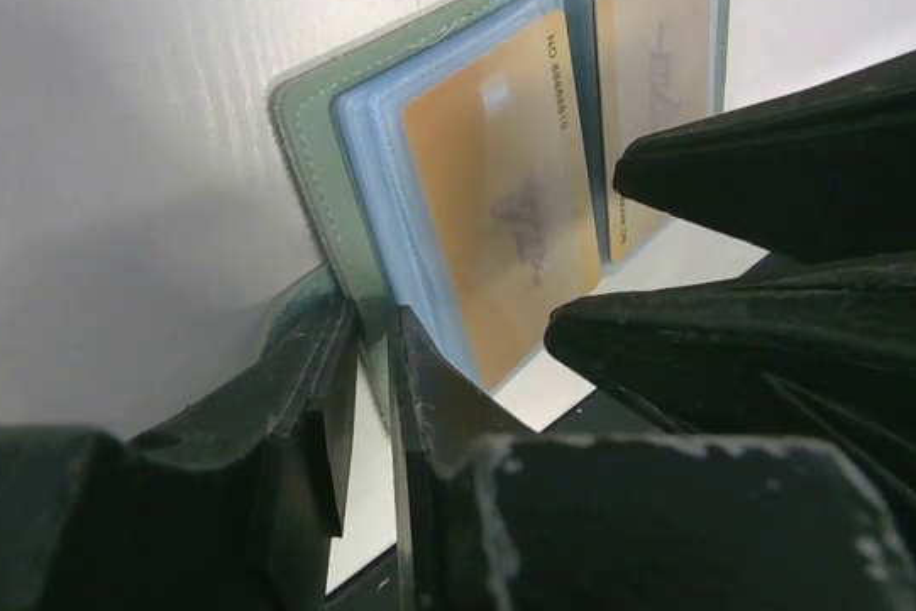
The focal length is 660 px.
### Would you say the gold card near (495, 143) is less than 10 cm from the gripper's fingertips?
Yes

